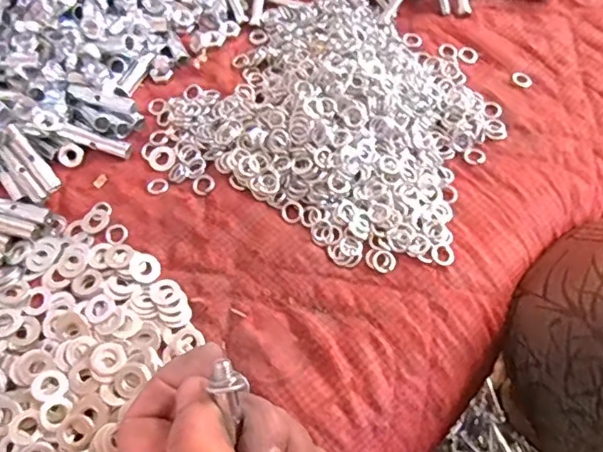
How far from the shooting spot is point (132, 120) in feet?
1.083

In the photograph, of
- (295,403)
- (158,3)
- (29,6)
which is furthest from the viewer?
(158,3)

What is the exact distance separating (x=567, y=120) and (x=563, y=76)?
3.7 cm

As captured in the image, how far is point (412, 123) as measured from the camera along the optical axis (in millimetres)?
319

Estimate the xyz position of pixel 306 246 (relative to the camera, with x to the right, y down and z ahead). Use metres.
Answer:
(0.003, 0.011, 0.295)

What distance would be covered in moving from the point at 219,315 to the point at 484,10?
0.273m

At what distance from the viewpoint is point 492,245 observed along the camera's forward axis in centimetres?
29.8

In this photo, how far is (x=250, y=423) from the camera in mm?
210

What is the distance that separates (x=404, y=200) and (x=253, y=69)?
13.6cm

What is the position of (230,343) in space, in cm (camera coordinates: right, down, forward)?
(-3.6, 6.0, 28.0)

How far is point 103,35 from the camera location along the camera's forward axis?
13.18 inches

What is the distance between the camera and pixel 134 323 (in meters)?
0.279

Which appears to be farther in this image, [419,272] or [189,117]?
[189,117]

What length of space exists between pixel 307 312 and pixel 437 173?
11.0 cm

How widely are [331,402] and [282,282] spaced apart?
0.066 m

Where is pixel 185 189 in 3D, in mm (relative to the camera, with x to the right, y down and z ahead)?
(-66, -20, 310)

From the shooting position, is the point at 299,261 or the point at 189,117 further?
the point at 189,117

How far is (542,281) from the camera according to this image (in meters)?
0.292

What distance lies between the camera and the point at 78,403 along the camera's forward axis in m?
0.259

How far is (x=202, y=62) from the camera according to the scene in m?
0.350

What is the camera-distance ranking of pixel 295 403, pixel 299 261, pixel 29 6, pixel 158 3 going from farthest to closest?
pixel 158 3, pixel 29 6, pixel 299 261, pixel 295 403

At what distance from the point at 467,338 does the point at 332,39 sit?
0.645 ft

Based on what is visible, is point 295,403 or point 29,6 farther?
point 29,6
